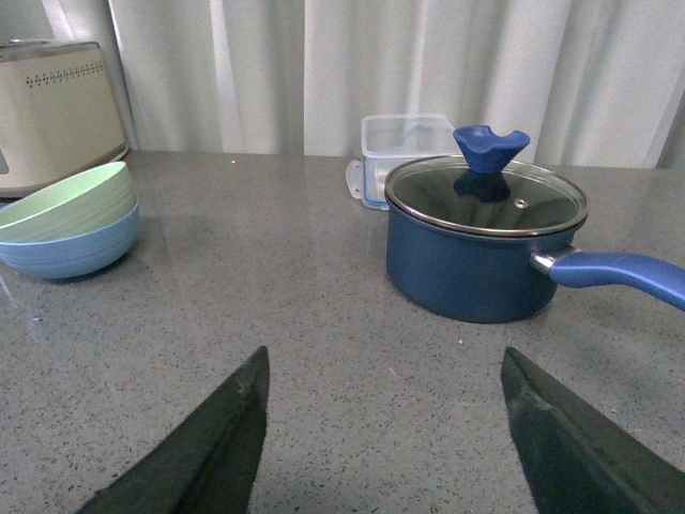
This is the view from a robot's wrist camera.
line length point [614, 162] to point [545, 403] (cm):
80.1
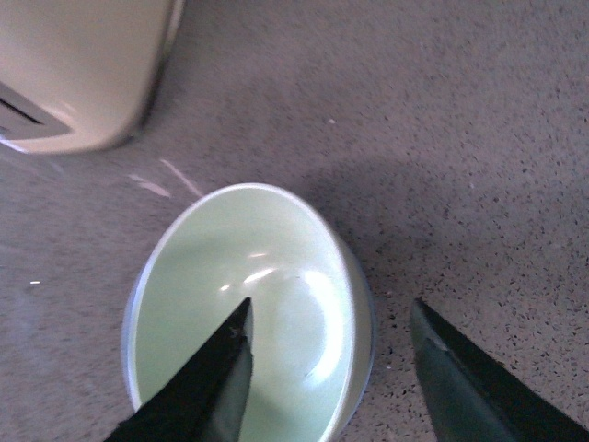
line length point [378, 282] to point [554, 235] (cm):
10.4
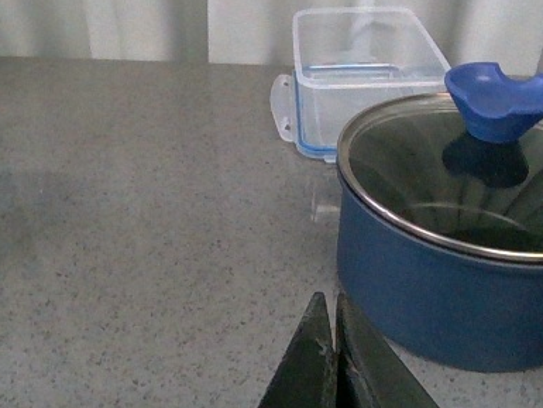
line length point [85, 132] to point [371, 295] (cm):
35.5
